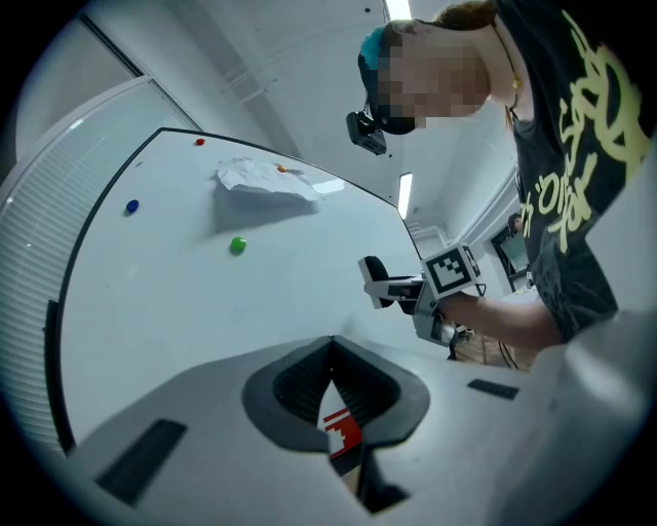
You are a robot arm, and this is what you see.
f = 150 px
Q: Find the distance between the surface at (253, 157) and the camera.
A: Close to 41.8 centimetres.
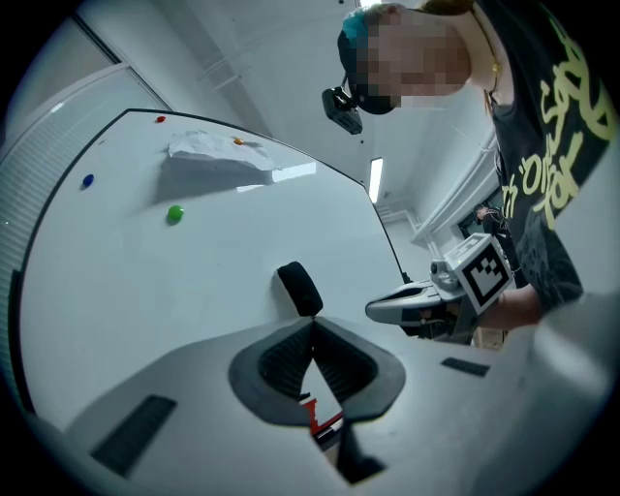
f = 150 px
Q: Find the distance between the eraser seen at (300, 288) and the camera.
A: Close to 26.2 centimetres.
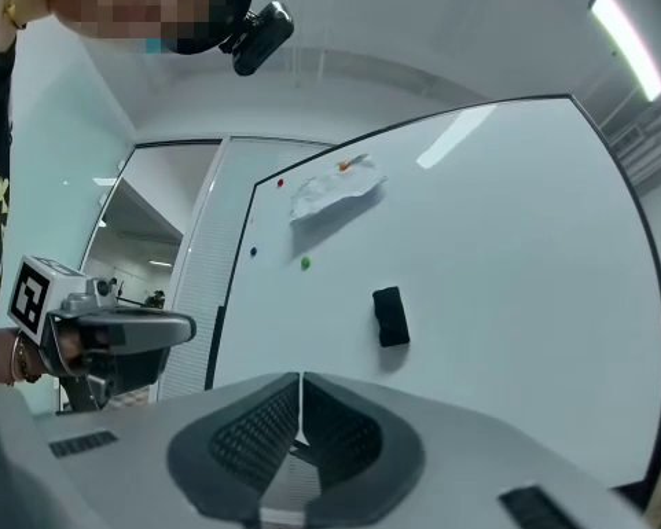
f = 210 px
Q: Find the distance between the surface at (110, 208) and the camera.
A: Close to 177.3 centimetres.
